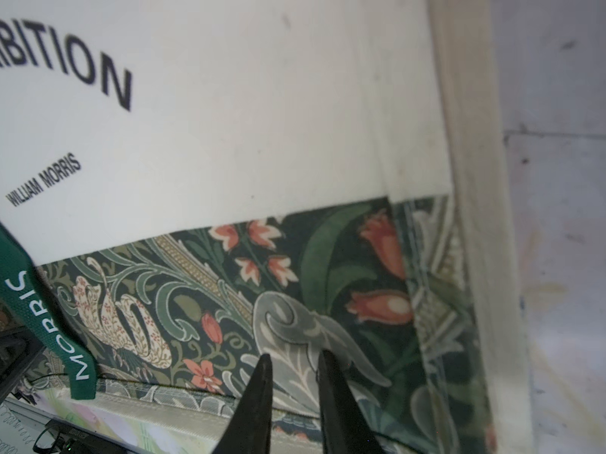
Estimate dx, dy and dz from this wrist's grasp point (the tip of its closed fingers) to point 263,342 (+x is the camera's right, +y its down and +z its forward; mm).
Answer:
(-15, 1, 22)

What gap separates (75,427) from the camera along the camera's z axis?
356mm

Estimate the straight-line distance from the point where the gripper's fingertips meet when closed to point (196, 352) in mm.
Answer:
74

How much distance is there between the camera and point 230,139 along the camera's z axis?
0.236 ft

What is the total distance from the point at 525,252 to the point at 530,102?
0.133ft

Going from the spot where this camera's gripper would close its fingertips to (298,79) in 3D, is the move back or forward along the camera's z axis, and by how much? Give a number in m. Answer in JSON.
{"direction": "back", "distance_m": 0.037}

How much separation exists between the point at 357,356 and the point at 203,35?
111mm

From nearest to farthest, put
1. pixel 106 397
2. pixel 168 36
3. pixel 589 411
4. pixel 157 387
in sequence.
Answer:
pixel 168 36
pixel 589 411
pixel 157 387
pixel 106 397

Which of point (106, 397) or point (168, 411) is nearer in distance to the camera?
point (168, 411)

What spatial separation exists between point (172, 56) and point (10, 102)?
0.271ft

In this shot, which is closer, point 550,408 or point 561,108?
point 561,108

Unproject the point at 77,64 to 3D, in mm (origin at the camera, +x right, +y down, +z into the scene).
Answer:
(-70, -47, 75)

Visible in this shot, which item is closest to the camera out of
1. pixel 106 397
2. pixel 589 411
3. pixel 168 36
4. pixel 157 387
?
pixel 168 36

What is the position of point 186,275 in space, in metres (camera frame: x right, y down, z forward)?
(-0.053, 0.021, 0.114)

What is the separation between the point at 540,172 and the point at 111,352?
0.25m

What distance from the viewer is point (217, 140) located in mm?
73

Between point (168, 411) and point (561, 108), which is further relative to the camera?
point (168, 411)

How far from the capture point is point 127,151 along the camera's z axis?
3.41 inches

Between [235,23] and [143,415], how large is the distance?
9.89 inches

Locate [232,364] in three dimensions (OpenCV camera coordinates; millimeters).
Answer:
(-38, 68, 134)

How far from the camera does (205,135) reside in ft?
0.24

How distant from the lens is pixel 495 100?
6.6cm

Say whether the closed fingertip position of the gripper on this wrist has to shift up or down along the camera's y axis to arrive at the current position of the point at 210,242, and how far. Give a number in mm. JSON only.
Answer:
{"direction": "up", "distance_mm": 43}

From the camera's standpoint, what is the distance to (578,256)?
7.6 centimetres

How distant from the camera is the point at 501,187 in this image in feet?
0.24

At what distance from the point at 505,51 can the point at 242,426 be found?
10.7 cm

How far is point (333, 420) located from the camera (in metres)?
0.07
